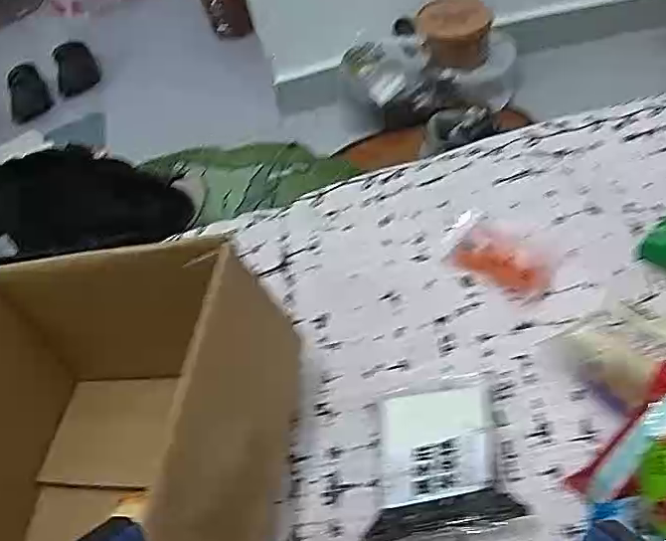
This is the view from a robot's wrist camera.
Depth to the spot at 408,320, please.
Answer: 38.6 cm
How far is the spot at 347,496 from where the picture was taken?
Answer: 32.6 cm
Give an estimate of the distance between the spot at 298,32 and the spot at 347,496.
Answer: 120.2 cm
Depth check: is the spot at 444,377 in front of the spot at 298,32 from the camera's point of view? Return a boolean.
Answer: True
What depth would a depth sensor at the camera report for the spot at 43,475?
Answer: 38.0 cm
